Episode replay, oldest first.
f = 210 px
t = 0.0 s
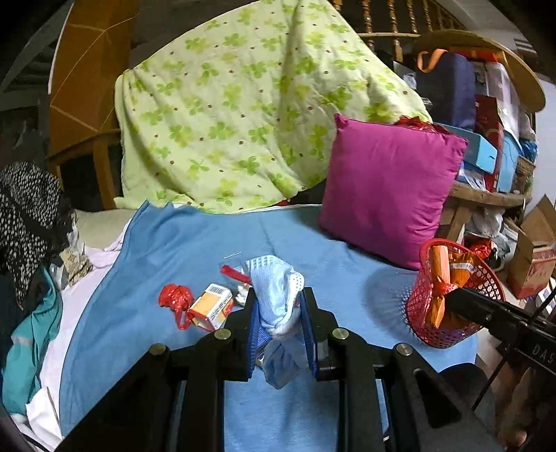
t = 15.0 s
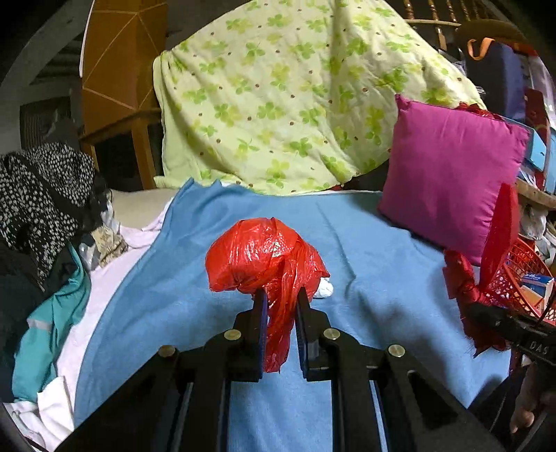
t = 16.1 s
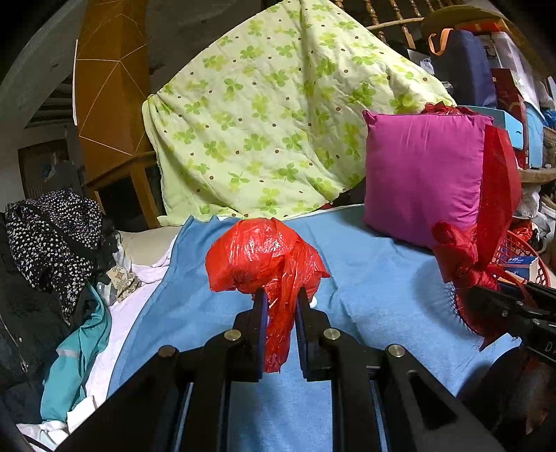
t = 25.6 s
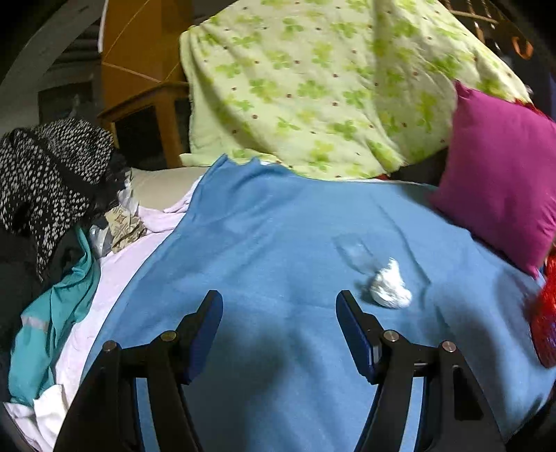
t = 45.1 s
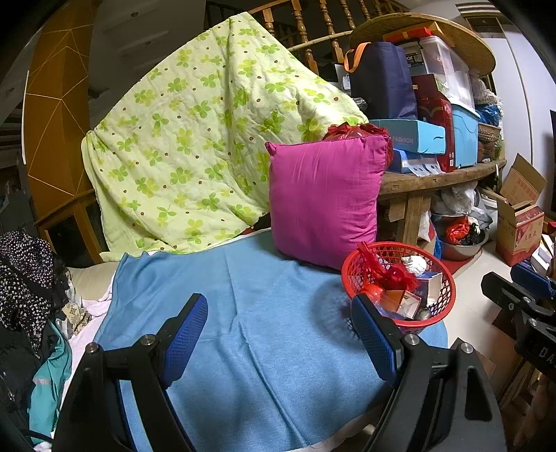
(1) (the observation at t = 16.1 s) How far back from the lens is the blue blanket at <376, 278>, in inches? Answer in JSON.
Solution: {"result_in": 17.3}
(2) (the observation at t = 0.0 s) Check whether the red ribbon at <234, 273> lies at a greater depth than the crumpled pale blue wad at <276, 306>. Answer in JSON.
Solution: {"result": true}
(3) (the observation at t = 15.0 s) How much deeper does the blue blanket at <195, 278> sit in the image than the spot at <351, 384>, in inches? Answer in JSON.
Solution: {"result_in": 14.3}
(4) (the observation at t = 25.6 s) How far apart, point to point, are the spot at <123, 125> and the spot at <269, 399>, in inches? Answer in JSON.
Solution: {"result_in": 43.4}
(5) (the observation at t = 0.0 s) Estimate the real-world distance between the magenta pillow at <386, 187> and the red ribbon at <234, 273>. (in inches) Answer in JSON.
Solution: {"result_in": 15.3}
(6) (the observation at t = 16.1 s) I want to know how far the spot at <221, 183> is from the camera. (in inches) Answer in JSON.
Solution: {"result_in": 36.3}
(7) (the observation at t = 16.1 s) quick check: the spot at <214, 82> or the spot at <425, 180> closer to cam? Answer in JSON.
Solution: {"result": "spot at <425, 180>"}
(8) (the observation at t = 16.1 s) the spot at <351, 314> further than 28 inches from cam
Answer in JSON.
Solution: {"result": false}
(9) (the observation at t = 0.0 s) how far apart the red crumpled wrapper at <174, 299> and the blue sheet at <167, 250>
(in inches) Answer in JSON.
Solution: {"result_in": 10.4}
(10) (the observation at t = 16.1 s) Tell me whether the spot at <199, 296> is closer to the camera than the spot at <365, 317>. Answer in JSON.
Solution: {"result": false}
